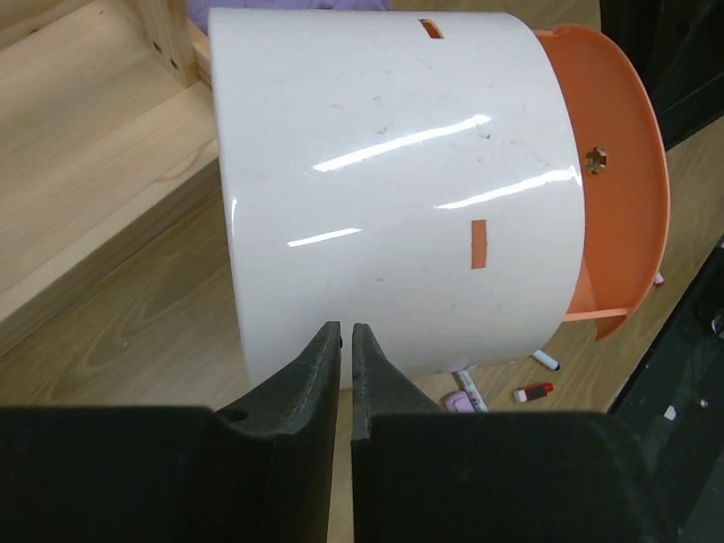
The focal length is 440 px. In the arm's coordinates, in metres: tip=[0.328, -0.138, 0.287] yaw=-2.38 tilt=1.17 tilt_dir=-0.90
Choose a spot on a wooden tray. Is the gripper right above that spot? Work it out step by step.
Wooden tray: pixel (109, 153)
Where the gripper would land: (293, 379)
Error right in the image ~ -0.178 m
Error up in the image ~ 0.199 m
Image right, in the arm's axes = (cos(yaw), sin(yaw)) = (cos(-2.38), sin(-2.38)) = (-0.724, -0.690)
Image up, in the arm's axes = (-sin(yaw), cos(yaw)) = (0.690, -0.724)
Move = error right * image right + error up * image up = -0.178 * (-0.724, -0.690) + 0.199 * (0.690, -0.724) = (0.266, -0.021) m
Target = tip + move = (0.328, -0.138) + (0.266, -0.021) = (0.594, -0.159) m
Distance to move = sqrt(0.266**2 + (-0.021)**2) = 0.267 m
Lined up (within 0.02 m)? 0.267 >= 0.02, so no
